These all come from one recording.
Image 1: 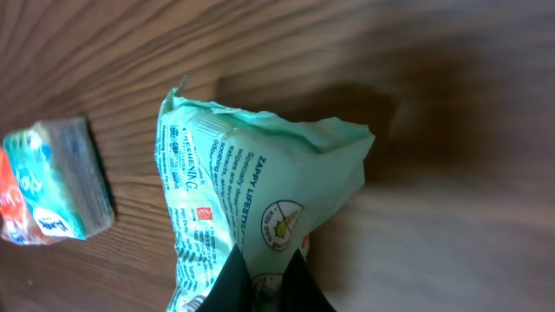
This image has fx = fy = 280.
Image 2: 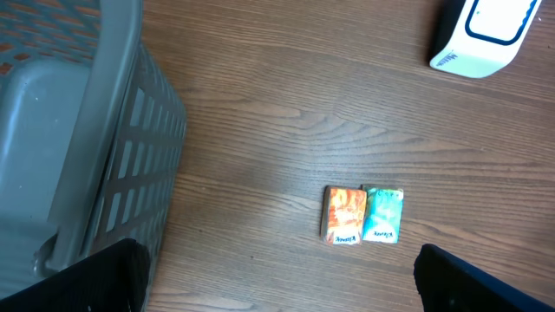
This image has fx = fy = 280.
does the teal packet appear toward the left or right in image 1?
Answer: Left.
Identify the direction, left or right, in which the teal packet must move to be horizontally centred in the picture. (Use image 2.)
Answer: Left.
